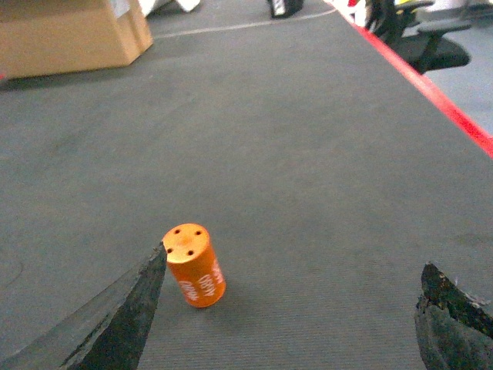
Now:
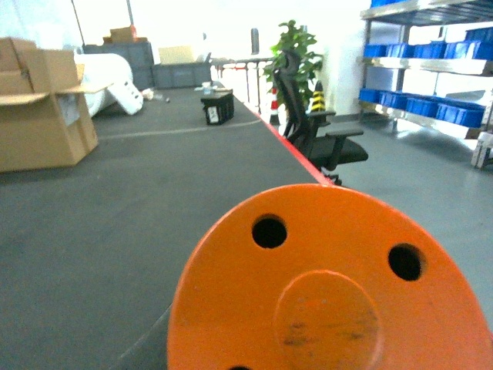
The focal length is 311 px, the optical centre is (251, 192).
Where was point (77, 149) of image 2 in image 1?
[130, 47]
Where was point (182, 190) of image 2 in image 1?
[238, 89]
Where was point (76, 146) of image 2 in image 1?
[129, 42]
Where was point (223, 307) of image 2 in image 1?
moved
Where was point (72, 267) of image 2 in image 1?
[121, 166]
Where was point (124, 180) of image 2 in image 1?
[177, 80]
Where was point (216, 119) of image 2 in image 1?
[281, 11]
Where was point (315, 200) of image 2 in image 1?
moved
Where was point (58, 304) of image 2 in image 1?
[106, 202]
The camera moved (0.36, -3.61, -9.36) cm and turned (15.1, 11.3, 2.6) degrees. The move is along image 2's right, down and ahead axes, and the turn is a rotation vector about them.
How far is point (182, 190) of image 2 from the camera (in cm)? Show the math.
Same point in image 1: (238, 89)
Lens distortion: small
Without the rotation = (238, 89) rotated by (-15.1, -11.3, -2.6) degrees = (174, 175)
Shift in y = 175 - 190 = -15 px
Pixels from centre = 175 - 192 = -17 px
Depth = (focal length * move down - pixels from centre * move ahead) / shift = (311 * (-3.61) - (-17) * (-9.36)) / (-15) = (-1122.71 - 159.12) / (-15) = -1281.83 / (-15) = 85.5 cm
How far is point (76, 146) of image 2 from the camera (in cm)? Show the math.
Same point in image 1: (129, 42)
Lens distortion: small
Without the rotation = (129, 42) rotated by (-15.1, -11.3, -2.6) degrees = (61, 131)
Shift in x = 61 - 76 = -15 px
Pixels from centre = 61 - 251 = -190 px
Depth = (focal length * move right - pixels from centre * move ahead) / shift = (311 * 0.36 - (-190) * (-9.36)) / (-15) = (111.96 - 1778.4) / (-15) = -1666.44 / (-15) = 111.1 cm
